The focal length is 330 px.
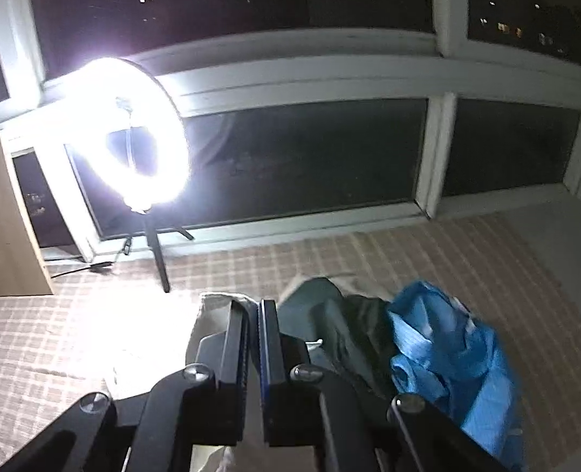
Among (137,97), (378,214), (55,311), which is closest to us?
(137,97)

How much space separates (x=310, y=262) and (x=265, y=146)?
0.860 feet

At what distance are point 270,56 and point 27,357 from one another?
758 millimetres

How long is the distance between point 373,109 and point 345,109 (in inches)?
2.52

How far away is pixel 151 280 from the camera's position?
0.66 m

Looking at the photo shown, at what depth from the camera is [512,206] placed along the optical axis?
83.5 cm

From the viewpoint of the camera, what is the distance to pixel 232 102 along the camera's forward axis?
1.832 feet

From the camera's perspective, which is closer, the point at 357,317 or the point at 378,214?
the point at 357,317

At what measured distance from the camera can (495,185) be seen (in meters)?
0.83

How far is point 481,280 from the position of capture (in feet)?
2.08

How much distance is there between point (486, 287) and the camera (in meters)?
0.62

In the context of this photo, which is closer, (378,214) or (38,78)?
(38,78)

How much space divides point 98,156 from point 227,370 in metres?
0.53

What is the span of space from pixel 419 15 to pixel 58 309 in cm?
99.1

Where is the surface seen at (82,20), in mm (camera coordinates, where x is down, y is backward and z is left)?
(-418, -447, 391)

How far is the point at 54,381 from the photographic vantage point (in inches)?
17.66

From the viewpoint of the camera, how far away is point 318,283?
496 mm

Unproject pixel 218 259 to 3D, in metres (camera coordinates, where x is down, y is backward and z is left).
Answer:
(0.052, -0.715, 0.156)

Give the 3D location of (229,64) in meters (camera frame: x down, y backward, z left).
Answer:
(-0.294, -0.510, 0.100)

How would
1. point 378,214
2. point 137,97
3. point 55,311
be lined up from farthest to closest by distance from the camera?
point 378,214, point 55,311, point 137,97

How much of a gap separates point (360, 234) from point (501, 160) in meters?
0.48

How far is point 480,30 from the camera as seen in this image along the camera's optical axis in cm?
52.4
